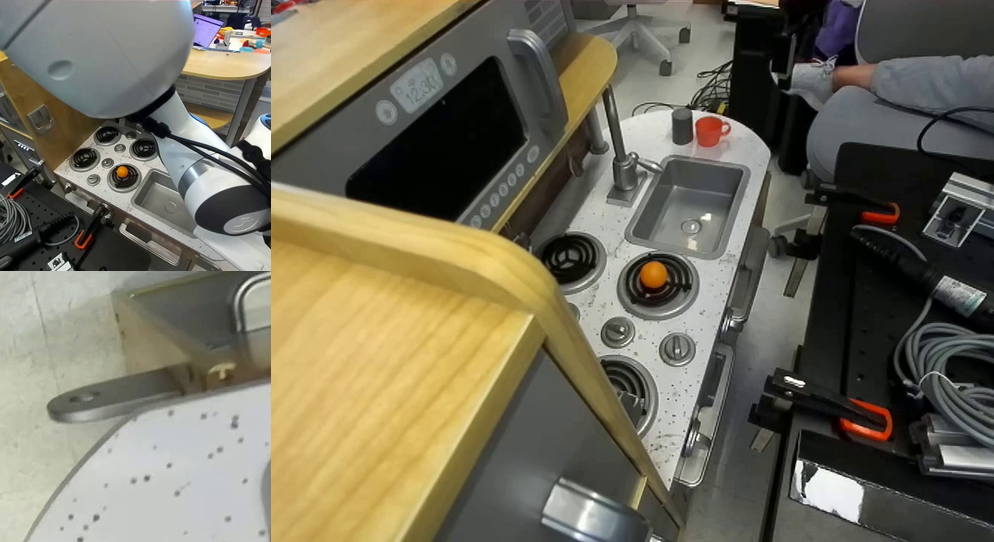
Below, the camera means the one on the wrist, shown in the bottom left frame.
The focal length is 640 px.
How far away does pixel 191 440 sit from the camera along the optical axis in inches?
12.35

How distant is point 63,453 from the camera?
901 millimetres

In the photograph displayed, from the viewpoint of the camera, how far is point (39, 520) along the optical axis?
0.323 m

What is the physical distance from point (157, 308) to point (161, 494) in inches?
13.08

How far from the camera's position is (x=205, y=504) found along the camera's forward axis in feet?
1.064

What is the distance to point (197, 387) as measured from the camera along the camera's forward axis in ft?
1.112

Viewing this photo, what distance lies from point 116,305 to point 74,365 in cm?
9.8

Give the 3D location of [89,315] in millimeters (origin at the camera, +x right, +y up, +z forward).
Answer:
(-61, 119, 856)

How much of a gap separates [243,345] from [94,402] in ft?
0.335

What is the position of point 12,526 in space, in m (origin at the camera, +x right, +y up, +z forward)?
(-0.178, -0.176, 0.923)

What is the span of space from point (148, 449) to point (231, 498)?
1.86 inches

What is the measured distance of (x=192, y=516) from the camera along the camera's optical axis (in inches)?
12.82

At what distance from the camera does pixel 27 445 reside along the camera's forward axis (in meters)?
0.894

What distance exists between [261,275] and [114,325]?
1.456ft

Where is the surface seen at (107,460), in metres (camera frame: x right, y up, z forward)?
(-0.014, -0.026, 0.314)

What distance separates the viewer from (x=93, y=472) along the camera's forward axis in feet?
1.035

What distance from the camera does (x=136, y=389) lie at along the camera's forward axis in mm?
428
